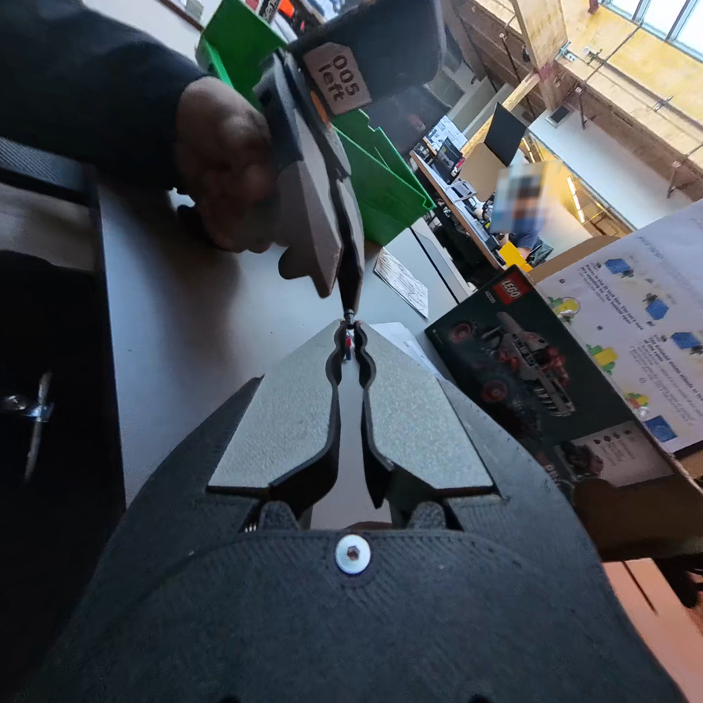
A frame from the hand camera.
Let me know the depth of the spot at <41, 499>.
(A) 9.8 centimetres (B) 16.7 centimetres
B
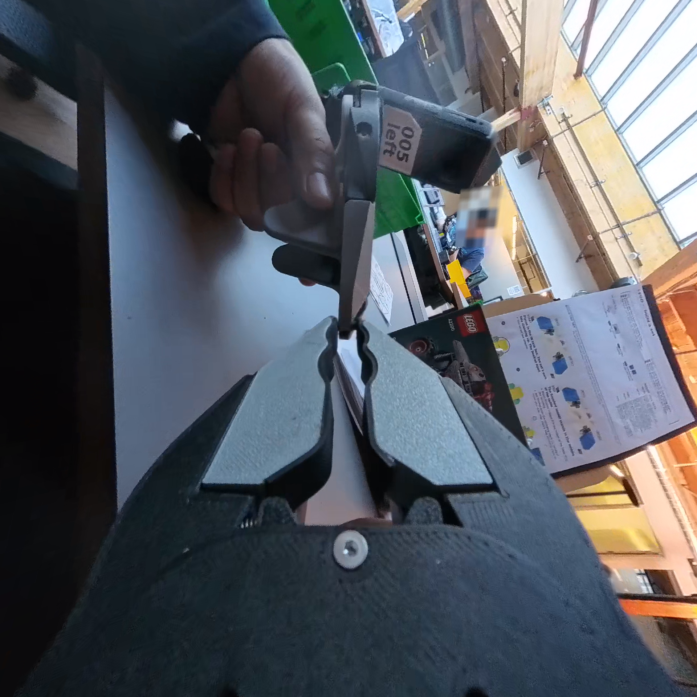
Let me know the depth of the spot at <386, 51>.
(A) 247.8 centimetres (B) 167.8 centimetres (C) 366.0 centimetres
A
